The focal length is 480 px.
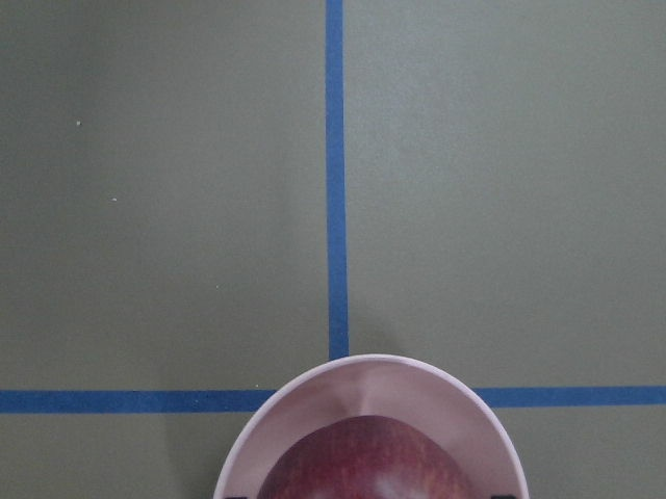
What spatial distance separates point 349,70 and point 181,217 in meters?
0.121

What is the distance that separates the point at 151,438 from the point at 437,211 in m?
0.178

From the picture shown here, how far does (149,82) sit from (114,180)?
55 millimetres

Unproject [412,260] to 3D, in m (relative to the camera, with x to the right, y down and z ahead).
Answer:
(0.041, 0.005, 0.251)

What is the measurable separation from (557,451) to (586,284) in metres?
0.089

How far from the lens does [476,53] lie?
27.9 centimetres

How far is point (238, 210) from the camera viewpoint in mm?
242

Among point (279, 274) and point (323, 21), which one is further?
point (323, 21)

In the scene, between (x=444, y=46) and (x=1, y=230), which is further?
(x=444, y=46)

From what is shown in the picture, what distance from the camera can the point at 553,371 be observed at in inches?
9.84

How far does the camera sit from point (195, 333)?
0.228 meters

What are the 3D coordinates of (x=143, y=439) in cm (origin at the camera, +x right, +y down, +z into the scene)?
(-8.5, 8.4, 21.6)

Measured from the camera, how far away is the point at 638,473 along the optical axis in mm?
247

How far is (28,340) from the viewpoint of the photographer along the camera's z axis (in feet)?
0.712

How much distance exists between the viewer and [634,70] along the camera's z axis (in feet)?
0.964

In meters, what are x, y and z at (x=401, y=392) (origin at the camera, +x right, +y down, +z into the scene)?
(0.029, 0.061, 0.209)

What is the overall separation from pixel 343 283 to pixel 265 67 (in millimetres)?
124

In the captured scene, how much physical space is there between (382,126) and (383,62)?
0.125 ft

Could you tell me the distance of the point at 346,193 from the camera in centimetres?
25.2

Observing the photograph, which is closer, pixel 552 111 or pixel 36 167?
pixel 36 167

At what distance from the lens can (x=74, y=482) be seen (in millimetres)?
209
